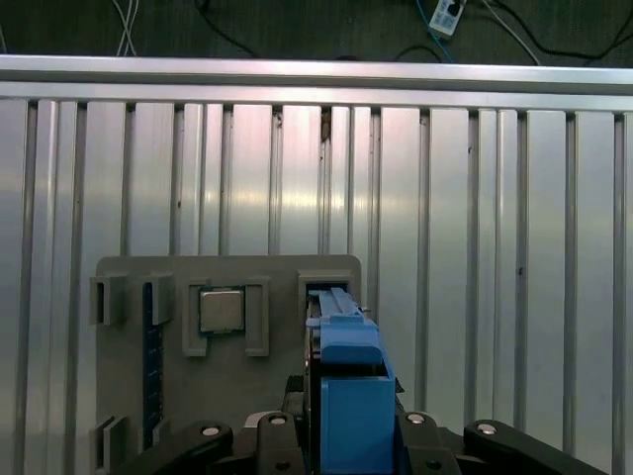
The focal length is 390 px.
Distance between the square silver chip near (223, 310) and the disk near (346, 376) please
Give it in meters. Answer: 0.196 m
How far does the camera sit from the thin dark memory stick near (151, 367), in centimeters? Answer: 28.7 cm
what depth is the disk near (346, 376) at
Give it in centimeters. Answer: 11.6 cm
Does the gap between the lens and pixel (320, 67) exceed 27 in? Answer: no
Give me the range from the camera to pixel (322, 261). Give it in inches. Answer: 12.1 in
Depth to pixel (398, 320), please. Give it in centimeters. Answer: 31.3 cm
